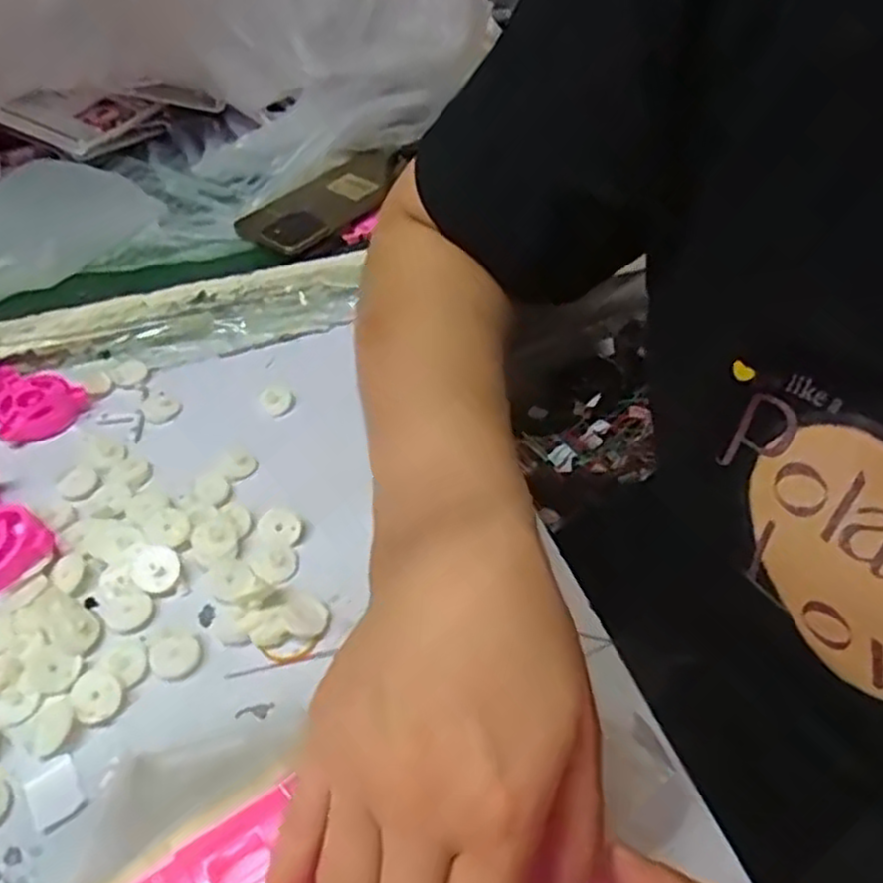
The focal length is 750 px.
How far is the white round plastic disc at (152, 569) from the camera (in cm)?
38.9
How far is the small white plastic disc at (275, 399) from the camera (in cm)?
48.6
